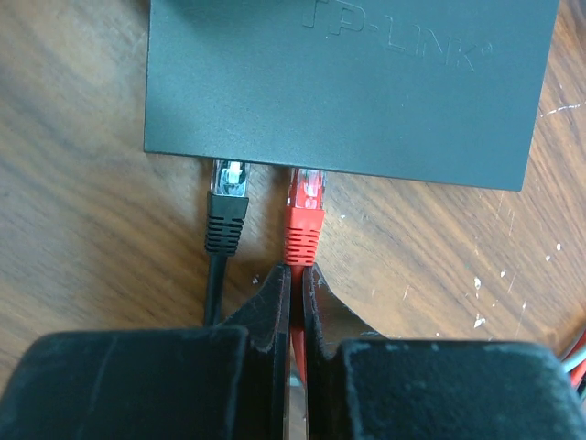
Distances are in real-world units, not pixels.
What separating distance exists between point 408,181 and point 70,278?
143mm

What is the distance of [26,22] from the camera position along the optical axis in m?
0.106

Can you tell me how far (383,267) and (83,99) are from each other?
5.42 inches

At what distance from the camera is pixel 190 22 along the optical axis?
10.3 centimetres

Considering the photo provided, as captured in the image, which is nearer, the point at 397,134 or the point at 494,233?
the point at 397,134

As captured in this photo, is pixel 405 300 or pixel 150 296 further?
pixel 405 300

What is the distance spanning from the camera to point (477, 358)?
0.107ft

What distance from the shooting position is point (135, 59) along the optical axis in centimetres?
11.8

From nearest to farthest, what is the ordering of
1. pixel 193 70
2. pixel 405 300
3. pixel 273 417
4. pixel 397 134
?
pixel 273 417
pixel 193 70
pixel 397 134
pixel 405 300

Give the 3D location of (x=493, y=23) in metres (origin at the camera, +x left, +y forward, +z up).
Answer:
(-0.072, 0.133, 0.076)

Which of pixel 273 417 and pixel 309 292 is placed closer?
pixel 273 417

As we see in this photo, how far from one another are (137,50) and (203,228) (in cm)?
6.4

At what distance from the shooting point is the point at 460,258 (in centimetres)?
19.0

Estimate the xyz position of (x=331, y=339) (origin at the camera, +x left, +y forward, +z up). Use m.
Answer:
(-0.007, 0.075, -0.024)

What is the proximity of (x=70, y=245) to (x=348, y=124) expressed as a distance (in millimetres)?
103

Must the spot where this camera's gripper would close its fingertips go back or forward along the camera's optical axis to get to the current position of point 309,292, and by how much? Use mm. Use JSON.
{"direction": "back", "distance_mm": 40}

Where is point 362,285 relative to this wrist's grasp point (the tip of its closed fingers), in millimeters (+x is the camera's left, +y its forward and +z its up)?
(-30, 20, -10)

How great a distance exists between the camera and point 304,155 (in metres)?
0.121

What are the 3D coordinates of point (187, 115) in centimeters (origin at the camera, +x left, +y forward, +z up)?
(3.4, 10.8, 3.3)

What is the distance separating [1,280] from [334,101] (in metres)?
0.124

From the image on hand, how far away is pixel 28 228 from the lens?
116 mm

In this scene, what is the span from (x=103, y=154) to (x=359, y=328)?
0.100m

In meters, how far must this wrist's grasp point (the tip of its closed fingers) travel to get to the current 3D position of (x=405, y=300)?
0.066

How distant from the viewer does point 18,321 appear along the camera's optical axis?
11.9 centimetres

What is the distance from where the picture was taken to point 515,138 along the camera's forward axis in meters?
0.149

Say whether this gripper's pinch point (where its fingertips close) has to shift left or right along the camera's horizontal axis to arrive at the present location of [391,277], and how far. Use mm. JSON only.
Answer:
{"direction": "right", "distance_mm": 46}

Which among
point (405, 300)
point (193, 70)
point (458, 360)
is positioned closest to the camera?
point (458, 360)
